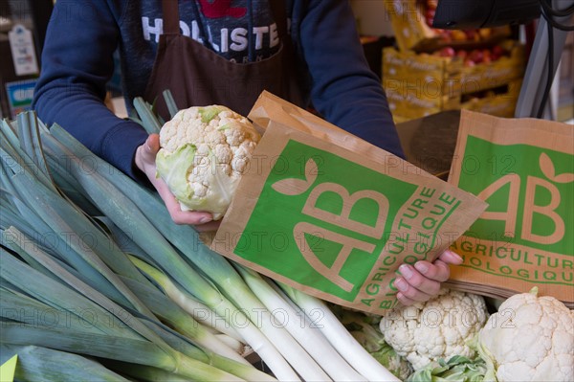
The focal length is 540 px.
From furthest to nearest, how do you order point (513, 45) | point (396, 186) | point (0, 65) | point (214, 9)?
1. point (513, 45)
2. point (0, 65)
3. point (214, 9)
4. point (396, 186)

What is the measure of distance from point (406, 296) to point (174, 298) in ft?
1.29

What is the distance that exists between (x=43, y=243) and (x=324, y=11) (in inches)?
35.1

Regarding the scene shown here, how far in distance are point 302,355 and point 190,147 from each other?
0.38 metres

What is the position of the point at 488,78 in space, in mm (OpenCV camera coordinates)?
(1336, -749, 3572)

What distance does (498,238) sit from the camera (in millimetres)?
1008

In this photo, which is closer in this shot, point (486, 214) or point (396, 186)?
point (396, 186)

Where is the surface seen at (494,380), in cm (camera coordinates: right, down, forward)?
(32, 29, 82)

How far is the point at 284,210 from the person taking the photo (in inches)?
31.9

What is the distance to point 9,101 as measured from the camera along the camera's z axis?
105 inches

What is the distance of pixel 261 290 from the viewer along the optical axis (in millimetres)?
938

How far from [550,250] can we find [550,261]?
0.09 ft

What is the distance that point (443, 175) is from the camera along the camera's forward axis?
130 centimetres

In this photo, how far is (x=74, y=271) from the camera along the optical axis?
32.9 inches

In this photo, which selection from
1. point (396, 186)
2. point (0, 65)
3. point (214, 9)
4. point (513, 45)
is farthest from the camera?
point (513, 45)

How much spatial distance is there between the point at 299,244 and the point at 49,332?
1.23 ft

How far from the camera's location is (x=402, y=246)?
2.78 ft

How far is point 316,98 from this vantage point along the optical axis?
1.43 metres

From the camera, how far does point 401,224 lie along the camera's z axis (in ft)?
2.71

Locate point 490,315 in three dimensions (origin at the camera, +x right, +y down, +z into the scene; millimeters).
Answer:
(368, 225, 975)

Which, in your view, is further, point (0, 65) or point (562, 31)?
point (0, 65)

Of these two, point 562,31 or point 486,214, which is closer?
point 486,214

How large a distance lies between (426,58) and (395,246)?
114 inches
